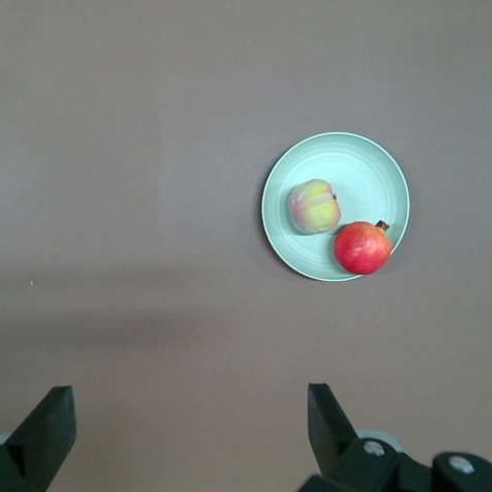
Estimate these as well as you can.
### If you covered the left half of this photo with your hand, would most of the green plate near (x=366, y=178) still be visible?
yes

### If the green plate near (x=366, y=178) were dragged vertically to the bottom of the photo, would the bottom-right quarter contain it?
yes

